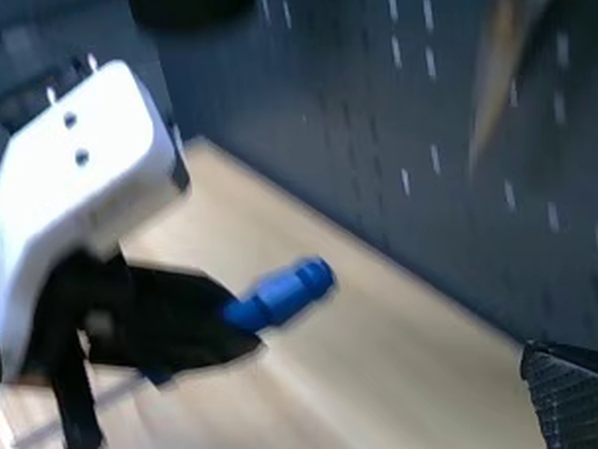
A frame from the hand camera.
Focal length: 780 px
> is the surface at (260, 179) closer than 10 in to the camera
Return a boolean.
false
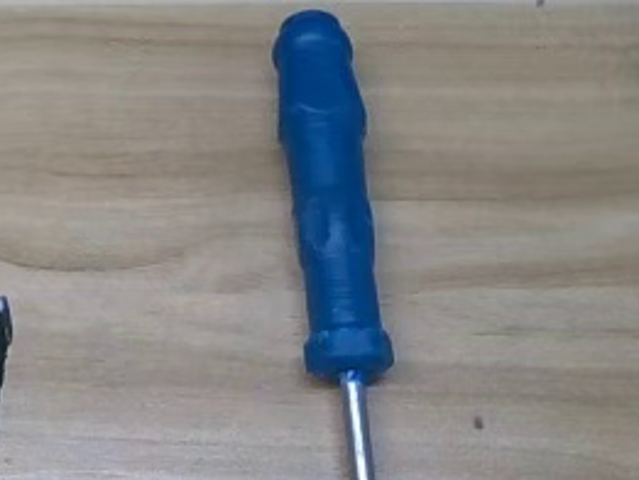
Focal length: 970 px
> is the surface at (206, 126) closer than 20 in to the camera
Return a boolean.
true
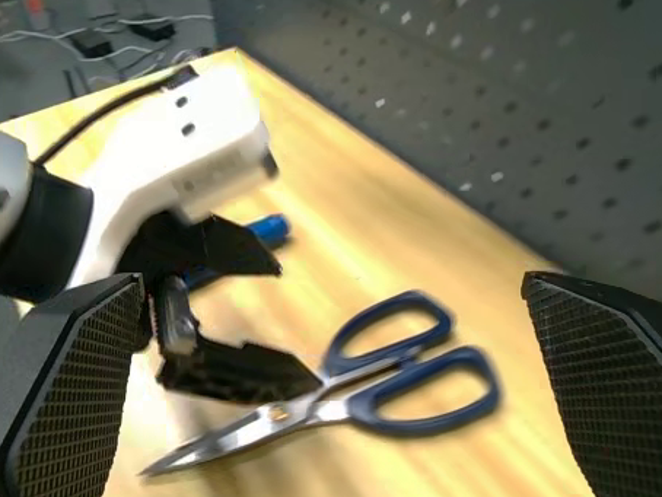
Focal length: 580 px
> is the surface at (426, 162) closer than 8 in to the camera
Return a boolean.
false
